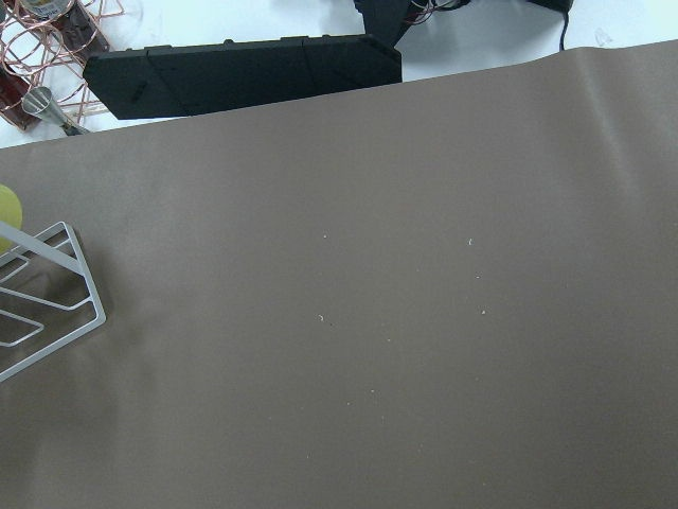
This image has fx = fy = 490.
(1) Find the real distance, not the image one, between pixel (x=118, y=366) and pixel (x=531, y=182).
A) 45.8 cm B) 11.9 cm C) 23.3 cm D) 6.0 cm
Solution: A)
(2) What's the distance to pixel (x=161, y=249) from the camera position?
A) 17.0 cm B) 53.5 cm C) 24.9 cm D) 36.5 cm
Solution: B)
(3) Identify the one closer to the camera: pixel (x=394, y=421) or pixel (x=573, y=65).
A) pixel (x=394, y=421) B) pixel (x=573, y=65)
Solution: A)
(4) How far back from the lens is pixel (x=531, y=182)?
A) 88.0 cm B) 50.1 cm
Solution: B)
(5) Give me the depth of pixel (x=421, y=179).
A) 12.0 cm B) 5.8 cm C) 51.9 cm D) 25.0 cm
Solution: C)
